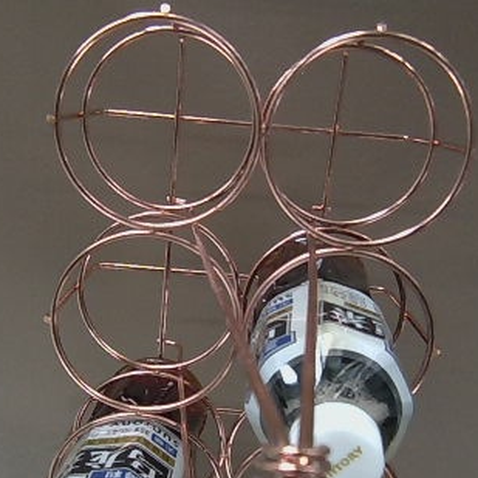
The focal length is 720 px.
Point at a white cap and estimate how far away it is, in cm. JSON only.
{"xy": [347, 430], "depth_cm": 25.5}
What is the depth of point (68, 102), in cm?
49.2
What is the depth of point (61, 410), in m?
0.577
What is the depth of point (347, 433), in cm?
25.5
